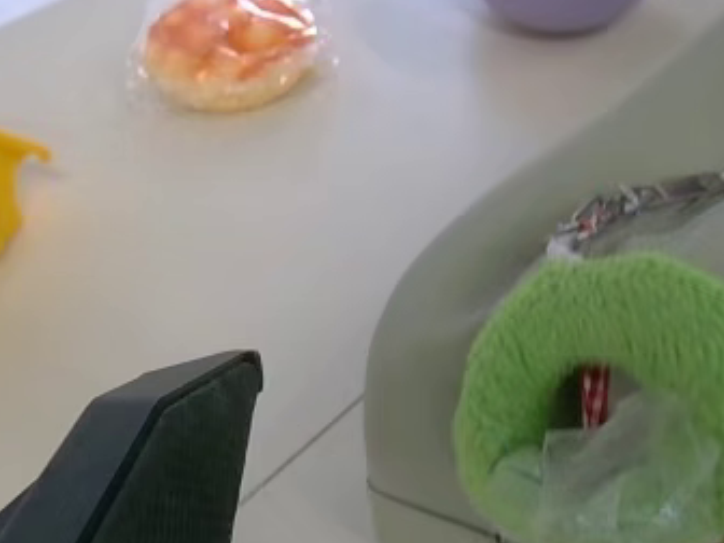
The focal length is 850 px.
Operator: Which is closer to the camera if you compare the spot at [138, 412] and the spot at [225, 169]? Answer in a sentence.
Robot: That's the spot at [138, 412].
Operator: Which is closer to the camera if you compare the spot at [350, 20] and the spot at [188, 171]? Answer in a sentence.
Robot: That's the spot at [188, 171].
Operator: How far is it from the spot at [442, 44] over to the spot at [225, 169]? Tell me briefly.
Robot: roughly 160 mm
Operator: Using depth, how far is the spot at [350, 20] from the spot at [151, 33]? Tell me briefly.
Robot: Estimated: 122 mm.
